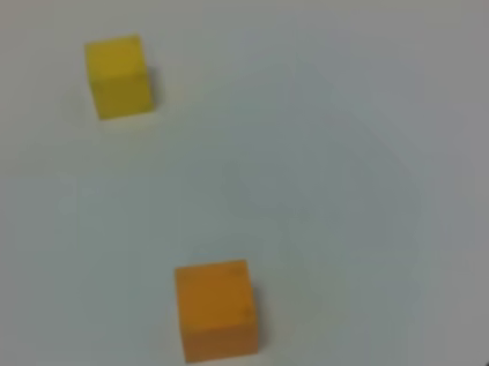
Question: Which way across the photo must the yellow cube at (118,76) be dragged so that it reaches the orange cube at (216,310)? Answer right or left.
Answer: right

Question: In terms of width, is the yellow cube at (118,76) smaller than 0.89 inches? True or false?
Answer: false

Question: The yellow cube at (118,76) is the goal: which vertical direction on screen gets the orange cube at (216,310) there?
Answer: up

